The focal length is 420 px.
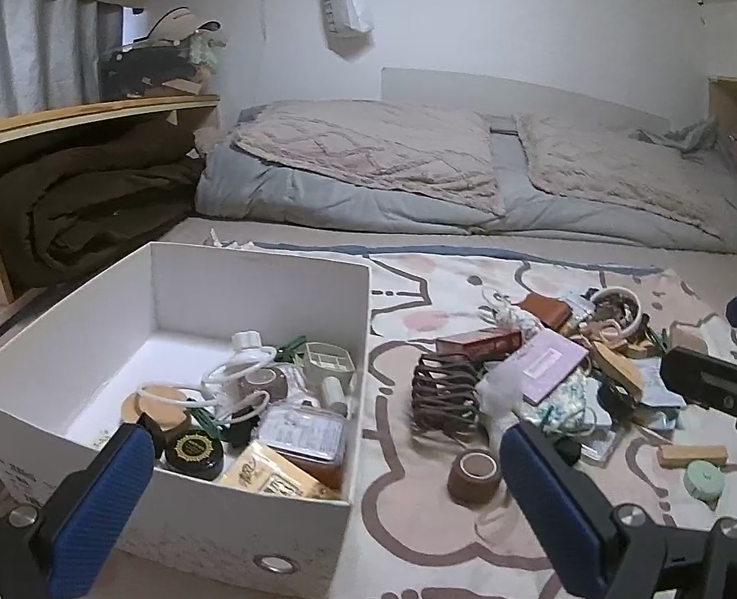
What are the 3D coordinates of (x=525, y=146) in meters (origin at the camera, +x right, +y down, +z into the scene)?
(0.485, -0.463, 1.147)

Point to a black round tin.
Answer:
(194, 451)

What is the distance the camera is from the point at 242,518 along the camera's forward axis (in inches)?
6.81

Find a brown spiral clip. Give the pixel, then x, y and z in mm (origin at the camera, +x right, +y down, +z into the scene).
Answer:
(446, 397), at (70, 86, 359)

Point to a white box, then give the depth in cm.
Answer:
(260, 542), 18.2 cm

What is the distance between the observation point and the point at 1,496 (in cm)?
20.9

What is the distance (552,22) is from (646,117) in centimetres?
50.7

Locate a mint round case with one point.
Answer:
(704, 481)

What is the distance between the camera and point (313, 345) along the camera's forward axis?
452mm

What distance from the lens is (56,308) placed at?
27.4 cm

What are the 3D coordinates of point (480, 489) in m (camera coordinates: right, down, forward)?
(0.088, 0.143, 0.287)

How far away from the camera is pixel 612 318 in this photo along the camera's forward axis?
0.493 m

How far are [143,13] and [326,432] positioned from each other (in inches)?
62.00

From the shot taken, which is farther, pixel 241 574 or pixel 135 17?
pixel 135 17

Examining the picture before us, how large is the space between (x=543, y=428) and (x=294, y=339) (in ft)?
0.942

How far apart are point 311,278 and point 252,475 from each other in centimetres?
23.8

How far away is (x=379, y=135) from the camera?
103.4cm

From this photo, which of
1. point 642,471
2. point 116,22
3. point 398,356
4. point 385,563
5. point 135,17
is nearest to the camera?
point 385,563

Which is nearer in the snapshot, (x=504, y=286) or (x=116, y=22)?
(x=504, y=286)

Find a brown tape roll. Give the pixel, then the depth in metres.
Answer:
(474, 478), 0.289 metres

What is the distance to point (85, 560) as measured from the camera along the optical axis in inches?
2.28

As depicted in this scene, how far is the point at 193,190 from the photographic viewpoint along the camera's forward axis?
0.906 meters
